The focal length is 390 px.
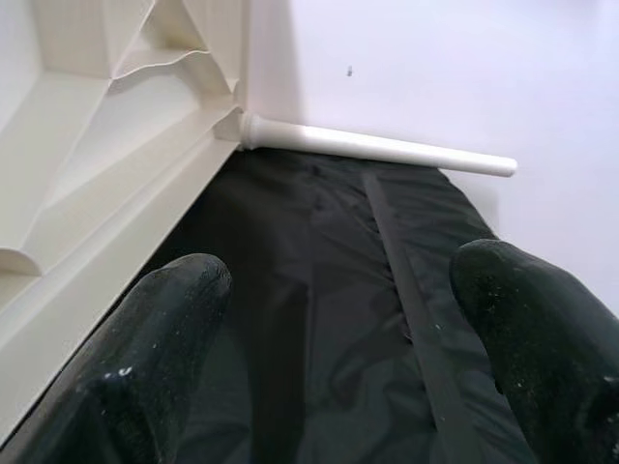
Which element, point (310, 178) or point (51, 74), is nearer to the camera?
point (51, 74)

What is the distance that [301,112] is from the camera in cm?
51.2

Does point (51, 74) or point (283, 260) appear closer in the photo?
point (51, 74)

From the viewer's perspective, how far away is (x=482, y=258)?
8.8cm

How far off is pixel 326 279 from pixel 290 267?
30 mm

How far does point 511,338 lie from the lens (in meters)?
0.076

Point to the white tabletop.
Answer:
[87,164]

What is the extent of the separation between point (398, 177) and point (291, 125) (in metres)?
0.158

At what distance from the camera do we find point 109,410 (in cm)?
5.7

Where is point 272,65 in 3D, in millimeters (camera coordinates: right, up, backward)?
(-47, 205, -494)

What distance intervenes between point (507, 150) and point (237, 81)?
0.357 metres

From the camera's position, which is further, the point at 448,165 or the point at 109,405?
the point at 448,165

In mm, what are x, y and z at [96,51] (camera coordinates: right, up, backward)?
(-113, 93, -207)

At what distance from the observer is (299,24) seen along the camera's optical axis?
1.554 feet

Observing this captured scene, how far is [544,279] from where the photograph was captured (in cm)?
7.1

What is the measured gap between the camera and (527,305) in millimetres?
72

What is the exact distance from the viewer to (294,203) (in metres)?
0.411
